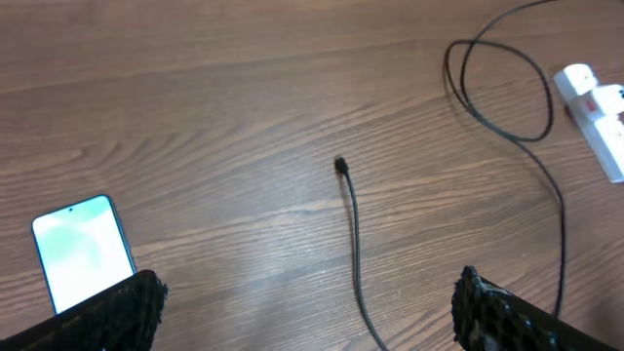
[INFO] the phone at (85,257) ahead of fingertips along the gripper's pointing direction: 176 millimetres
[INFO] the phone at (85,257) lateral side relative to the gripper: left
